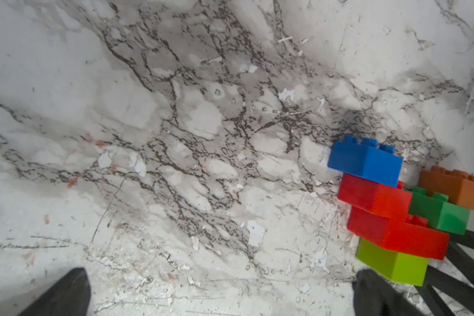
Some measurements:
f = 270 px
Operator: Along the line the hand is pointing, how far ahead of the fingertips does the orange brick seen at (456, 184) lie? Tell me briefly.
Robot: The orange brick seen at (456, 184): 9.7 cm.
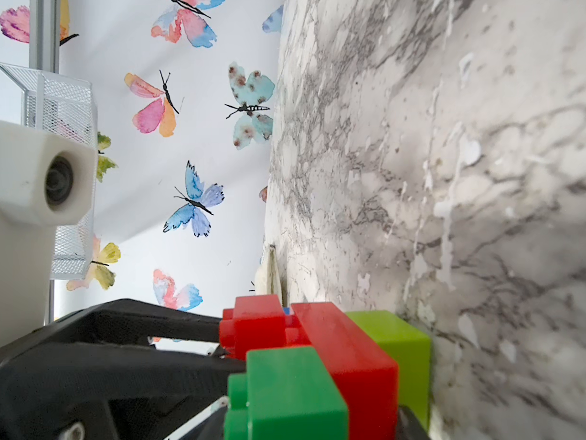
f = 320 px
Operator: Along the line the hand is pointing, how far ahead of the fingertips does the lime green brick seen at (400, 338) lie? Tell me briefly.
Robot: The lime green brick seen at (400, 338): 1.6 cm.
